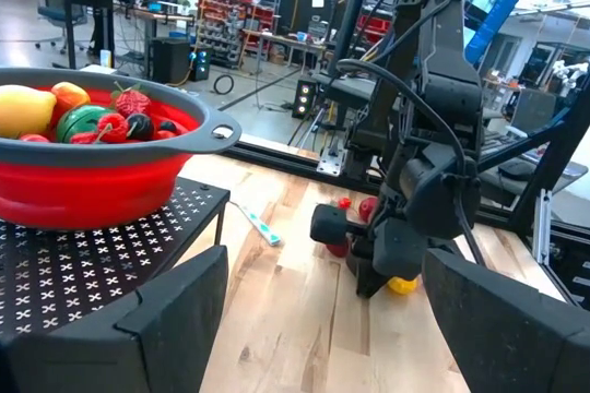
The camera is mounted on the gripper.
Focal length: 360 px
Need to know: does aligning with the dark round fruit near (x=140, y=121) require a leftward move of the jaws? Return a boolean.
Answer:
True
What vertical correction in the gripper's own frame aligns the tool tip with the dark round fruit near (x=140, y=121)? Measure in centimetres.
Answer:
Up by 2.0 centimetres
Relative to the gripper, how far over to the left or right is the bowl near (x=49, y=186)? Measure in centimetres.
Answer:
Left by 14.8 centimetres
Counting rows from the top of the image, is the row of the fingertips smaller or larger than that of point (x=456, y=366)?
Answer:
Smaller
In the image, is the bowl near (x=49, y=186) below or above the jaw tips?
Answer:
Above
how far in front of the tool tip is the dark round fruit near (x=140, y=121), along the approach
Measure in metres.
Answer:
0.172 metres
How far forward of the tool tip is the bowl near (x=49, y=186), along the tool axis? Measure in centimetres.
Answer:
9.0 centimetres
